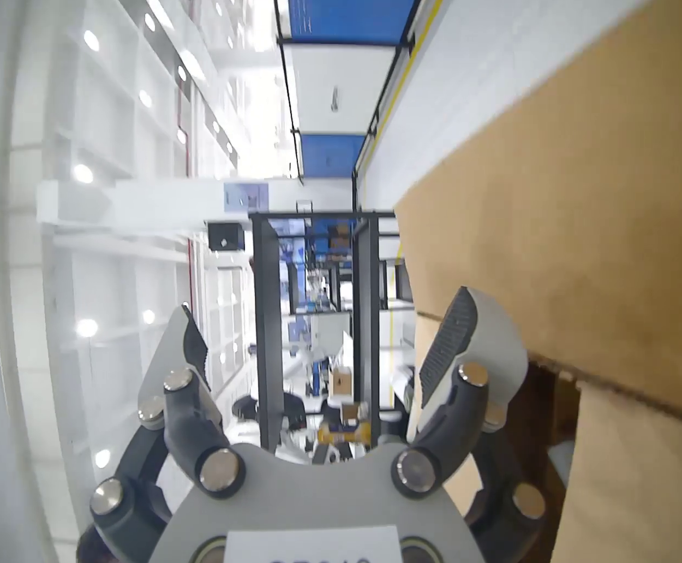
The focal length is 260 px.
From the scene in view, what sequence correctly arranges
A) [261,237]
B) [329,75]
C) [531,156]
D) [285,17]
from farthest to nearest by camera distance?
1. [329,75]
2. [285,17]
3. [261,237]
4. [531,156]

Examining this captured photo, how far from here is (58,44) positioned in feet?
8.482

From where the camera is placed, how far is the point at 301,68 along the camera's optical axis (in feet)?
7.879

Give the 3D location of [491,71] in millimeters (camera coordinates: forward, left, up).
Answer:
(1289, -773, 1070)

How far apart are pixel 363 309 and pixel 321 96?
2805mm

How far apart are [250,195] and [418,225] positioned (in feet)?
11.669

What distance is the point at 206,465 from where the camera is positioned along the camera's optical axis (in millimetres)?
57

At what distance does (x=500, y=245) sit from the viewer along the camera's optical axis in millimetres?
137

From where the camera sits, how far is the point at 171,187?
327.4 centimetres

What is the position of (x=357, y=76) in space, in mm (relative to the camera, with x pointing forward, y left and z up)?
(2534, -156, 2032)

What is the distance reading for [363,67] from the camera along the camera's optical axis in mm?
2428

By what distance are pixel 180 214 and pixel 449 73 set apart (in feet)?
10.973

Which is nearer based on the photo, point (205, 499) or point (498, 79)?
point (205, 499)

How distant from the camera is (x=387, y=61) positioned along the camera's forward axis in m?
2.367

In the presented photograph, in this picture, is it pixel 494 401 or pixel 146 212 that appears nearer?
pixel 494 401

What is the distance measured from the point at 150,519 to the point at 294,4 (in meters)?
2.752

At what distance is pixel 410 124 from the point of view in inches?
93.96

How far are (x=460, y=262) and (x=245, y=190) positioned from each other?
365.1 cm

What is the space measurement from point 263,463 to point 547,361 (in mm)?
135

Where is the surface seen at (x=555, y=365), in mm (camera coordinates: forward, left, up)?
(122, -99, -39)

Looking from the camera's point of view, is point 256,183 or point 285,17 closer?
point 285,17

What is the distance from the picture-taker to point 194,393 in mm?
75

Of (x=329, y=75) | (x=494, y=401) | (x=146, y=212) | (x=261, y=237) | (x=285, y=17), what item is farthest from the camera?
(x=146, y=212)
